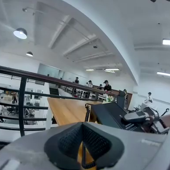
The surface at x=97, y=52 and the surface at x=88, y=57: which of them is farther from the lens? Probably the surface at x=88, y=57.
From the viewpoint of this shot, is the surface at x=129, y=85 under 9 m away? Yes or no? yes
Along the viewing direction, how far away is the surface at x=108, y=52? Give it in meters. It's roughly 3.65 m from the lens.
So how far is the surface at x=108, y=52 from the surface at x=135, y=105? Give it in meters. Best guess: 4.34 m.
